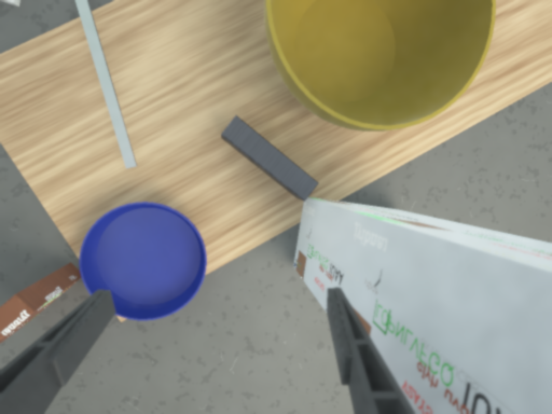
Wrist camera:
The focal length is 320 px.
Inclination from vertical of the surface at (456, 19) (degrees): 15
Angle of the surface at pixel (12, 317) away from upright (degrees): 90
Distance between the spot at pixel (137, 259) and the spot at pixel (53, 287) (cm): 5.9
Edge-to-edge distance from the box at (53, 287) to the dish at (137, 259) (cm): 0.8
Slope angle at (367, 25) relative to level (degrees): 0
